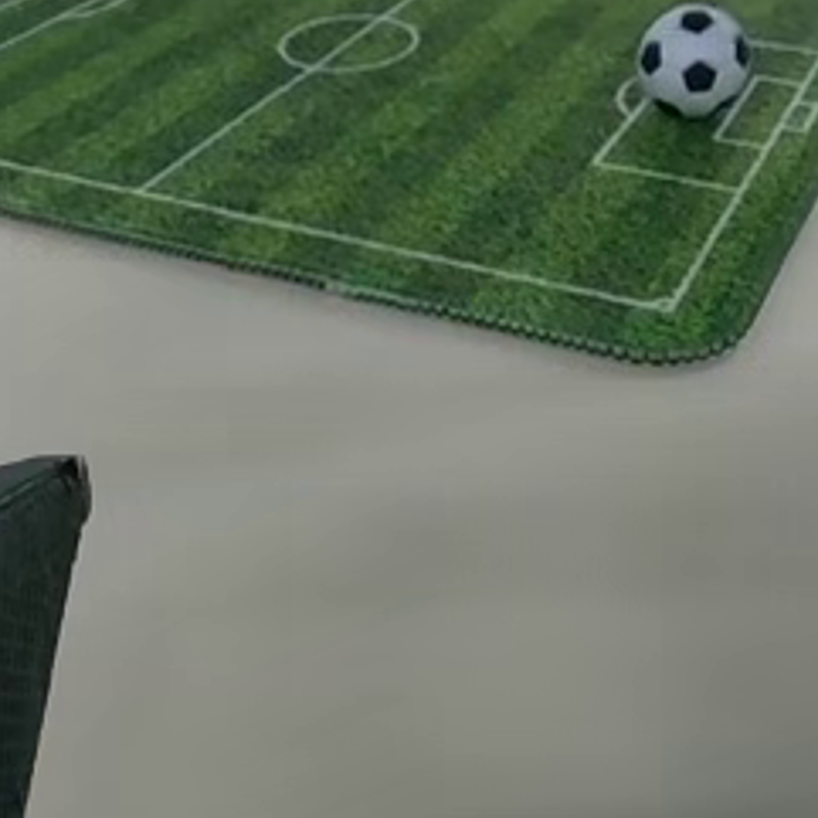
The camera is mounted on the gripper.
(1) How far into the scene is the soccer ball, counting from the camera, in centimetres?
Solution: Looks like 27.6 cm.
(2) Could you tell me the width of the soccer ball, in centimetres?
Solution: Probably around 2.2 cm.
